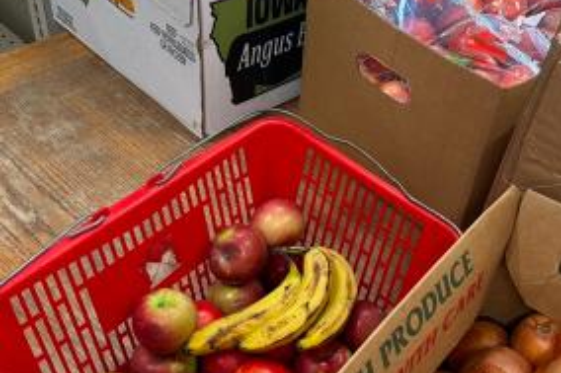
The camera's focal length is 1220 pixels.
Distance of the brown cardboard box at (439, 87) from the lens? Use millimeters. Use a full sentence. The brown cardboard box at (439, 87) appears at a camera distance of 1243 mm.
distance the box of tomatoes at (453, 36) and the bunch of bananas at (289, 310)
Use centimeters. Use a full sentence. Taking depth into account, the box of tomatoes at (453, 36) and the bunch of bananas at (289, 310) are 38.2 cm apart.
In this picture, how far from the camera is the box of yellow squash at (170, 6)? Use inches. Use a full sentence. In camera coordinates, the box of yellow squash at (170, 6) has a depth of 52.7 in.
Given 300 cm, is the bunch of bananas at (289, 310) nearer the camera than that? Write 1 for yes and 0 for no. 1
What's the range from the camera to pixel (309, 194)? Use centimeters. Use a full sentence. Seen from the camera, pixel (309, 194) lies at a depth of 135.3 cm.
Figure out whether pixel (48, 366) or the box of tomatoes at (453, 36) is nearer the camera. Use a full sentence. Comparing how far the box of tomatoes at (453, 36) and pixel (48, 366) are from the camera, the nearer is pixel (48, 366).
